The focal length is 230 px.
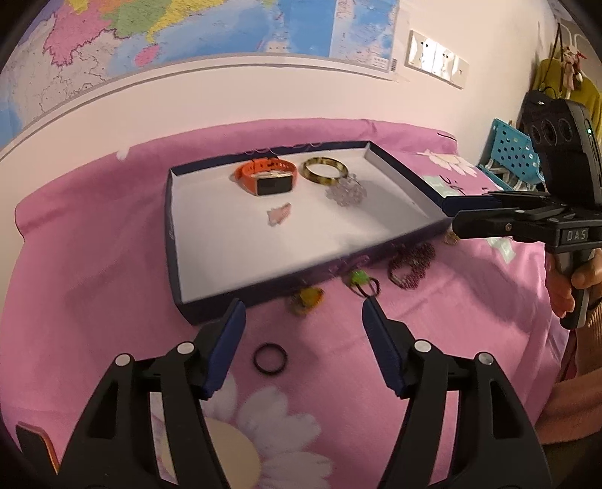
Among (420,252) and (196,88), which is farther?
(196,88)

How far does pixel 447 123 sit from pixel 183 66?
0.644 metres

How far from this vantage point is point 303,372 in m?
0.134

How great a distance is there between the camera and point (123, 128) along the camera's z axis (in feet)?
0.754

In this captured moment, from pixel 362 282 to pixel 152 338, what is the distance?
6.71 inches

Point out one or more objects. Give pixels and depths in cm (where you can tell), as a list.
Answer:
- small pink ring [279, 215]
- blue perforated basket [507, 154]
- black ring [270, 359]
- orange watch [268, 177]: 23.9 cm
- white floor [211, 263]: 18.3 cm
- pink flowered cloth [94, 301]

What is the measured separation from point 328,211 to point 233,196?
106mm

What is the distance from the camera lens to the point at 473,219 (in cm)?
11.9

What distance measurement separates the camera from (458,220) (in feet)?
0.413

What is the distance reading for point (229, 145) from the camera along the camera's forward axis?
0.310 metres

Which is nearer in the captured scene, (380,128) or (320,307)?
(320,307)

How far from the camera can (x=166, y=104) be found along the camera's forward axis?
242 millimetres

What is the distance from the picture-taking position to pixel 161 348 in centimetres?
12.9

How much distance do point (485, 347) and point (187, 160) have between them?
0.425 meters

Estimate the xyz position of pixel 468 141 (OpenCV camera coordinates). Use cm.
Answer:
(57.7, -35.2, 59.5)

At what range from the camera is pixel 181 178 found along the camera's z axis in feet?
0.797

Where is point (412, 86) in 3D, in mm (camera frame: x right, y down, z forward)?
(240, -342, 380)
